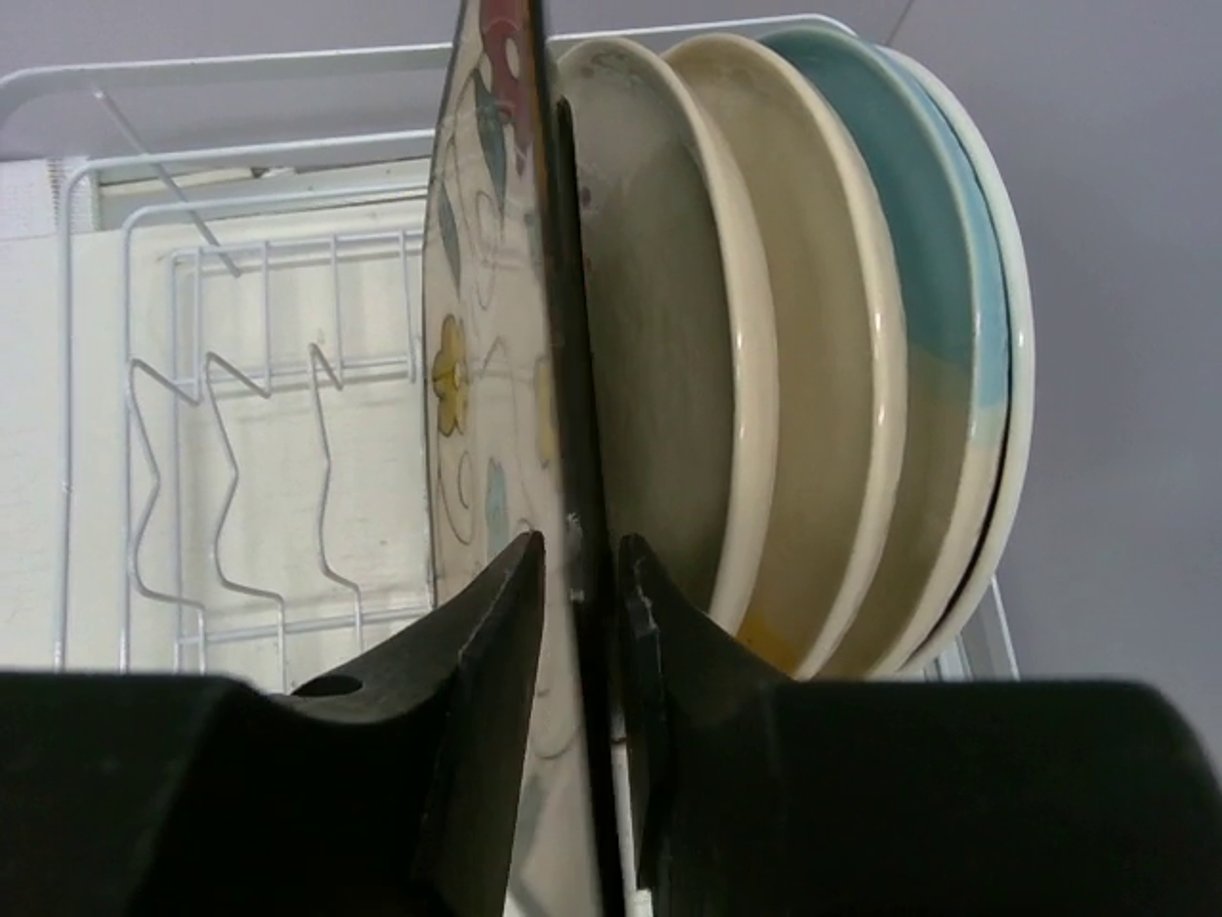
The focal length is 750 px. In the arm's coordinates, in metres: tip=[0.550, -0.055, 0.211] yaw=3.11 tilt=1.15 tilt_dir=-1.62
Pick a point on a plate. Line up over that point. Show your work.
Plate: at (799, 161)
Going straight down, the gripper lands at: (580, 552)
Gap right in the image: about 0.045 m
Gap up in the image: about 0.084 m
Image right, in the arm's axes = (cos(yaw), sin(yaw)) = (cos(3.11), sin(3.11)) = (-1.000, 0.032)
Image up, in the arm's axes = (-sin(yaw), cos(yaw)) = (-0.032, -1.000)
Move = gap right * image right + gap up * image up = 0.045 * (-1.000, 0.032) + 0.084 * (-0.032, -1.000) = (-0.048, -0.083) m
Goal = tip + move = (0.550, -0.055) + (-0.048, -0.083) = (0.502, -0.138) m
Distance to move = sqrt((-0.048)^2 + (-0.083)^2) = 0.096 m
Lined up before moving (within 0.02 m)? 0.096 >= 0.02, so no
